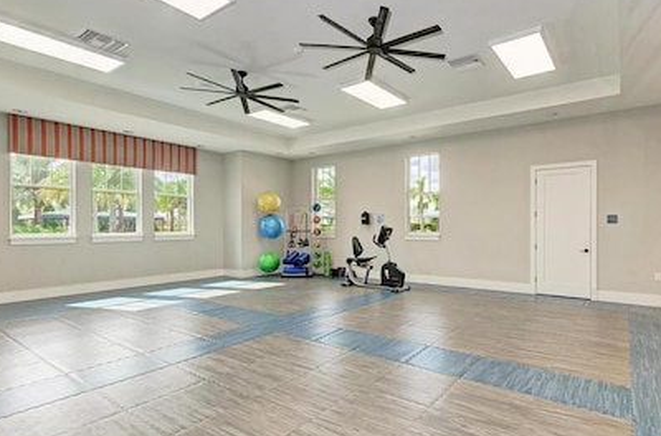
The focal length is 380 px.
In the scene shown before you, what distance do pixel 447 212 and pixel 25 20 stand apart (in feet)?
22.5

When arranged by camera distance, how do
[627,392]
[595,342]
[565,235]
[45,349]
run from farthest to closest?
[565,235] > [45,349] > [595,342] > [627,392]

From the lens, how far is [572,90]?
17.5 ft

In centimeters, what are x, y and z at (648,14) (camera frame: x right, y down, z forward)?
(297, -190, 309)

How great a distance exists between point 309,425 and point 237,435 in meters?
0.46

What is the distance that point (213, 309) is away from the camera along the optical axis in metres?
6.18

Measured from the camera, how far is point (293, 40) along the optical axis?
4.61 meters

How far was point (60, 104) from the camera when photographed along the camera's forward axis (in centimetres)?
650

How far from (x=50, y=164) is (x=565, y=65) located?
29.1 feet

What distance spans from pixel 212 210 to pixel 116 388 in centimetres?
706

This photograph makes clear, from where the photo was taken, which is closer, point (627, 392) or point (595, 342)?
point (627, 392)

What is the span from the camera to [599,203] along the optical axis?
19.2 feet

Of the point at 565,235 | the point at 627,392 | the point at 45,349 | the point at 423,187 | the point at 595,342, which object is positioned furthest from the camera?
the point at 423,187

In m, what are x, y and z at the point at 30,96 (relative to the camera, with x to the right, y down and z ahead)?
(-4.19, -1.75, 6.15)

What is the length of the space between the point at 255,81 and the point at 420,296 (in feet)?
15.0

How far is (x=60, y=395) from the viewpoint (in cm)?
330

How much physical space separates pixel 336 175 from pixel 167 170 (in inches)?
153

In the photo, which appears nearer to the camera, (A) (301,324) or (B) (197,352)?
(B) (197,352)

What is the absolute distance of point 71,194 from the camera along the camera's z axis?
8005mm

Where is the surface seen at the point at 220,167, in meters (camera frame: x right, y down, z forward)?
(-2.68, -1.30, 10.28)

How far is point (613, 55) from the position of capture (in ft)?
14.2

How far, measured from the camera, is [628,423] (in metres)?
2.23
